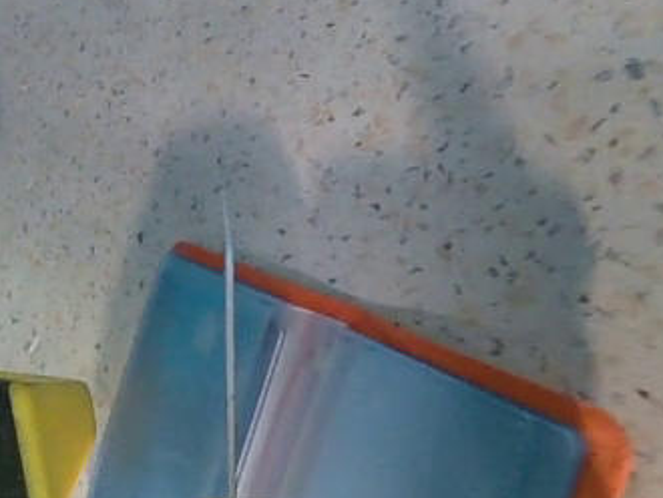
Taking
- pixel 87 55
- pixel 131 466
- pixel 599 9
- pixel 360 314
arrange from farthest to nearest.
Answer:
pixel 87 55
pixel 131 466
pixel 360 314
pixel 599 9

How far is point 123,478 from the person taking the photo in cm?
21.9

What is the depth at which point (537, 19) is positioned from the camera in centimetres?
17.7

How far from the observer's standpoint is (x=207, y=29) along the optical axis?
0.827 ft

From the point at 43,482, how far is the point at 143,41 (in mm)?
172

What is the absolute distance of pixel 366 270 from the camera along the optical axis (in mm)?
193

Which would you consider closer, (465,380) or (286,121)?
(465,380)

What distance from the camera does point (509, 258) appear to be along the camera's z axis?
17.1cm

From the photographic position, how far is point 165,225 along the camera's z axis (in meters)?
0.247

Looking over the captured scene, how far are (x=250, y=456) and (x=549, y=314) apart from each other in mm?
79

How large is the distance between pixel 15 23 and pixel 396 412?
0.915ft

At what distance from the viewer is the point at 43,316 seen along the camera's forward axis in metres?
0.285

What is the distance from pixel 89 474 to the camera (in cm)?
24.7

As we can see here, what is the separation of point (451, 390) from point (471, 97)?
6.7cm

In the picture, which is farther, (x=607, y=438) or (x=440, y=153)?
(x=440, y=153)

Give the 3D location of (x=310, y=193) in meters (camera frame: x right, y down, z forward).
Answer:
(-0.006, -0.015, 0.210)

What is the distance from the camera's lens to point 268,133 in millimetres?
225

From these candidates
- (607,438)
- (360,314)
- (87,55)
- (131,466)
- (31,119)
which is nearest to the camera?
(607,438)

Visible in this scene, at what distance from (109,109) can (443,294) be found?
6.27 inches

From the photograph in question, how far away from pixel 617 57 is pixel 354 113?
0.065m

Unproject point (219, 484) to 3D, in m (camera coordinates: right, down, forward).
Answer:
(-0.028, 0.059, 0.194)

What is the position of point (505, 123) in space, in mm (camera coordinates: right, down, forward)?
(37, -27, 177)
